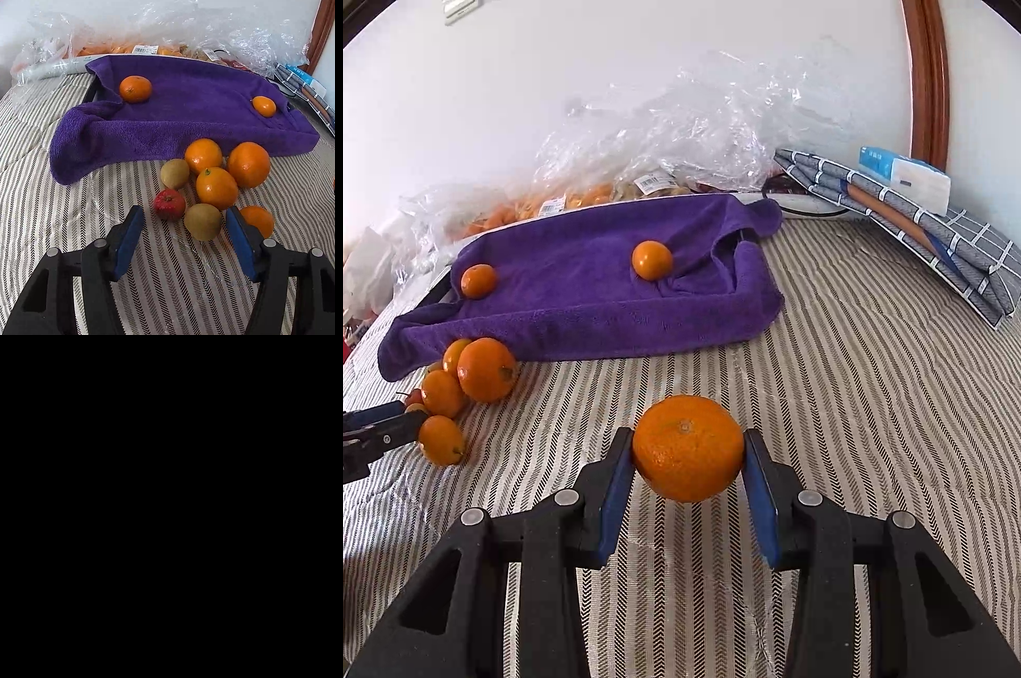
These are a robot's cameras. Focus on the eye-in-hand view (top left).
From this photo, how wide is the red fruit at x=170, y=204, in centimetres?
2.3 centimetres.
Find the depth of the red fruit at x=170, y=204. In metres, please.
0.116 metres.
